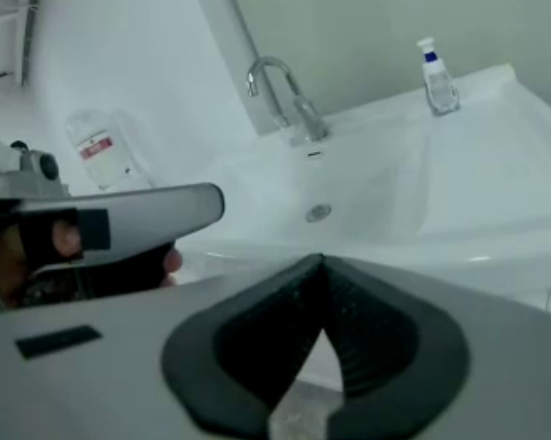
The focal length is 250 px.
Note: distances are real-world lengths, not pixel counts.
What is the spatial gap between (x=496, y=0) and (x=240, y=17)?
2.781ft

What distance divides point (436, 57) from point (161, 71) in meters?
1.016

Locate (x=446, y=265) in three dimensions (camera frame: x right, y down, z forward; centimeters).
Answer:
(15.2, 5.1, 21.0)

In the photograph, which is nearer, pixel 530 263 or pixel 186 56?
pixel 530 263

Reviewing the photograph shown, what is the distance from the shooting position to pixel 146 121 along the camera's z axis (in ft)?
3.886

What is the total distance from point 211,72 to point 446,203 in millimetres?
825

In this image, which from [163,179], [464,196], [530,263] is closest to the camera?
[530,263]

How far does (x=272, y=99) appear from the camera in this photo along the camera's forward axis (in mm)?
869

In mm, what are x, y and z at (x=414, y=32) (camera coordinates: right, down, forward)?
(375, -498, 492)

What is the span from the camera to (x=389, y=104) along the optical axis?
0.533 metres

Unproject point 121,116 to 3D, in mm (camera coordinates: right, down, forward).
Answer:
(-911, -525, 1317)

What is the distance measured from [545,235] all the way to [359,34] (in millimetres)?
708

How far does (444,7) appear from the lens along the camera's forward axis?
40.2cm

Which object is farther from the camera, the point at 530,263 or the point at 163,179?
the point at 163,179

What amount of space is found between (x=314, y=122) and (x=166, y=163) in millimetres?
967

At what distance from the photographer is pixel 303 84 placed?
78.3 centimetres

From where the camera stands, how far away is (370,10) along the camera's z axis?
0.510m

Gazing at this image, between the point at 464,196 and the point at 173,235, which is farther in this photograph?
the point at 464,196

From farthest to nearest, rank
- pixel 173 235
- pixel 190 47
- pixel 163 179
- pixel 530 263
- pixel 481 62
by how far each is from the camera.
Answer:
pixel 163 179, pixel 190 47, pixel 481 62, pixel 530 263, pixel 173 235

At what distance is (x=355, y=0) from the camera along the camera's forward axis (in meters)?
0.511

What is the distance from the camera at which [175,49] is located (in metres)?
0.797

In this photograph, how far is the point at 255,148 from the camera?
2.695 feet

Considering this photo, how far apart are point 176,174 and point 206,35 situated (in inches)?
30.16
